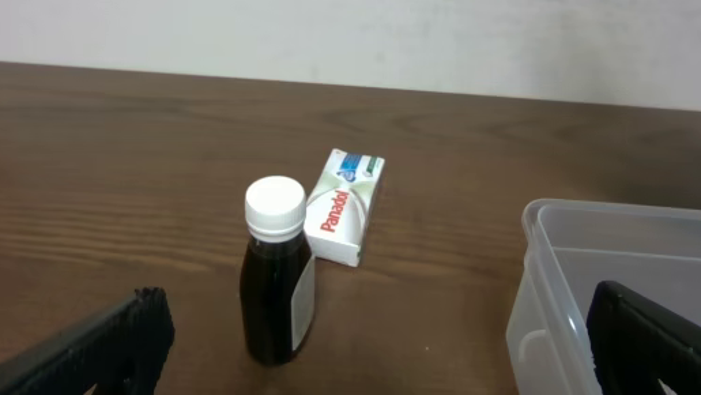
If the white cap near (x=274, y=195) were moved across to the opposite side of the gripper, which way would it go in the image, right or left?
right

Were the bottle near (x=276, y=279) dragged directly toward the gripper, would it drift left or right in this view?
right

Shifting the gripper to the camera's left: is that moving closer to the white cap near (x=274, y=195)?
yes

